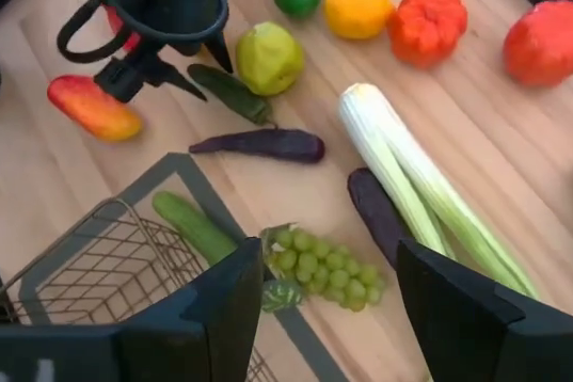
> Keeping the small round orange toy tomato at [428, 19] where it is, which way must the cucumber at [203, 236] be moved to reach it, right or left?
right
> gripper left of the leek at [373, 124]? True or false?
true
> To bring the cucumber over to the leek, does the robot need to move it down or up in the image?
up
